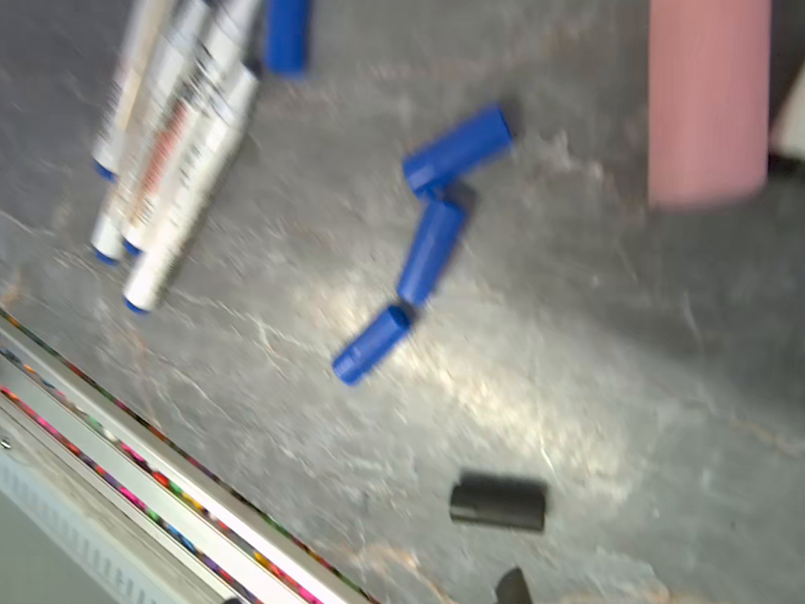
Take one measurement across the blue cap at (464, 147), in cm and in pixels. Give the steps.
True size ~ 3.4 cm
Endpoints: (408, 183), (506, 122)
Size in the image = sqrt((506 - 408)**2 + (183 - 122)**2) = 115 px
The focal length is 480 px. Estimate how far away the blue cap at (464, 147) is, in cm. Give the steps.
Depth = focal length * true size / size in the image = 480 * 3.4 / 115 = 14.2 cm
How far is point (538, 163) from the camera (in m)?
0.15
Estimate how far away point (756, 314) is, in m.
0.14
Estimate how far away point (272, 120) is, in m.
0.19
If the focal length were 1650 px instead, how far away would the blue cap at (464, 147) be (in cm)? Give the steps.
Depth = focal length * true size / size in the image = 1650 * 3.4 / 115 = 48.8 cm
